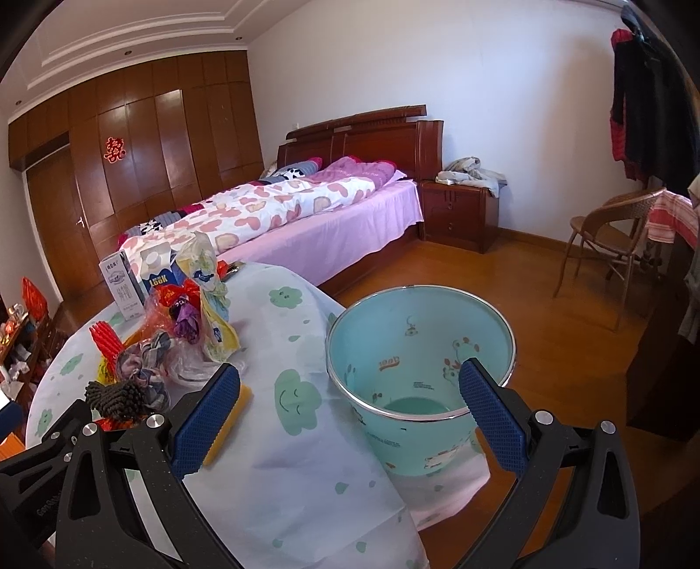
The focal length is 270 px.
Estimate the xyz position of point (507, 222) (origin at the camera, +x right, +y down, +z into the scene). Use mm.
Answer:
(1284, -519, 1841)

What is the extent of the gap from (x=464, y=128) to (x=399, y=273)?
1297 millimetres

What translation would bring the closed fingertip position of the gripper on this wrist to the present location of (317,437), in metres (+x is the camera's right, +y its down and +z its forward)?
(-0.026, 0.091, 0.074)

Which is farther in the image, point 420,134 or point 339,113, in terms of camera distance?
point 339,113

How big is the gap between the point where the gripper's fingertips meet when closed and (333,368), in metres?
0.144

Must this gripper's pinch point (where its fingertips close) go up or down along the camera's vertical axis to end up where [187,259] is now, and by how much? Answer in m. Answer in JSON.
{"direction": "up", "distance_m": 0.064}

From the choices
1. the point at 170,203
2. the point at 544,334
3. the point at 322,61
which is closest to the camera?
the point at 544,334

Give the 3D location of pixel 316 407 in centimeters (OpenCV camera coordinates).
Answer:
(-2.6, 10.6, 22.3)

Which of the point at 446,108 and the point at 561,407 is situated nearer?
the point at 561,407

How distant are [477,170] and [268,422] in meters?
1.990

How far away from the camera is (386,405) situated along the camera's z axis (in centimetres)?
45.6

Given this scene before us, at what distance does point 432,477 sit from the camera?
0.320m

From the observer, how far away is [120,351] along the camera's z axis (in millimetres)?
227

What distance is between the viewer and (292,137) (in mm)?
2808

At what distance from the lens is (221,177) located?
3.194 metres

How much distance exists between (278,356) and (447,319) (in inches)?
9.75

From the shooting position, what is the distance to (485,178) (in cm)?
158.9

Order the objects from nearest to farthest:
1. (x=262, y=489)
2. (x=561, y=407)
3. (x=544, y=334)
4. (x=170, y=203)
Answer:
(x=262, y=489) < (x=561, y=407) < (x=544, y=334) < (x=170, y=203)

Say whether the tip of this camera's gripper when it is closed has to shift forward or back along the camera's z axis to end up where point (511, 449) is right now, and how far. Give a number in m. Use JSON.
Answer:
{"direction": "back", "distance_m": 0.071}

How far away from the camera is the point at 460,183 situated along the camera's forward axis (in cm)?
166.5

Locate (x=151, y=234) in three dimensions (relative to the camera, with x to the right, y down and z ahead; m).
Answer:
(-1.095, -0.294, 1.207)

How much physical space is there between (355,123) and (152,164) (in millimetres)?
2470

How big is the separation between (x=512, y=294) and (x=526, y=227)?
0.849m

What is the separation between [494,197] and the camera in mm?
1608

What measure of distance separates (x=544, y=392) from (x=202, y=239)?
1095 mm

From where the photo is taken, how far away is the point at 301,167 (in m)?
2.366

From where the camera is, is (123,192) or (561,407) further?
(123,192)
